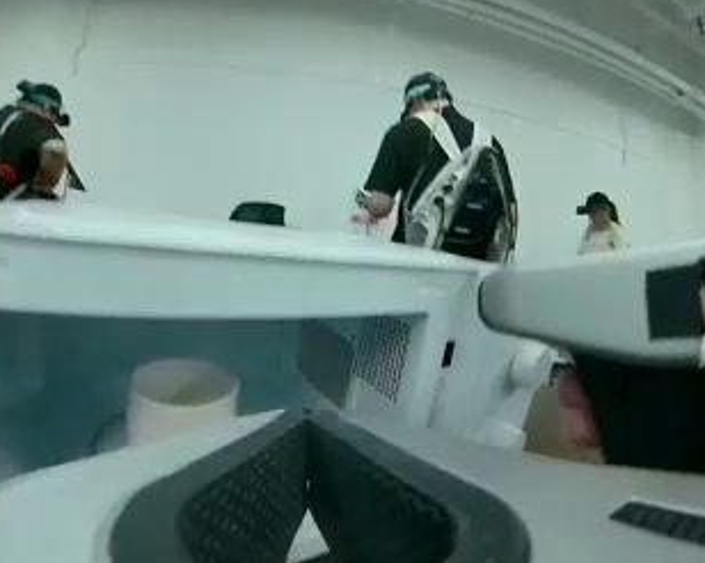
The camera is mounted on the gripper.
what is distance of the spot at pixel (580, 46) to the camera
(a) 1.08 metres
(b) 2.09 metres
b

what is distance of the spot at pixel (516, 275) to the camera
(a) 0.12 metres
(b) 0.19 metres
a

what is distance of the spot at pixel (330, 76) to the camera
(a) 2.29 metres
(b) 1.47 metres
a

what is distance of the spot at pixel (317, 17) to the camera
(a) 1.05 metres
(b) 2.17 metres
b

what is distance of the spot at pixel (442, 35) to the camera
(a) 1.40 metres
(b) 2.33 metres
b

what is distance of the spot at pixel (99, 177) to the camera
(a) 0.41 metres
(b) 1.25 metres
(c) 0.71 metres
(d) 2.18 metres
d

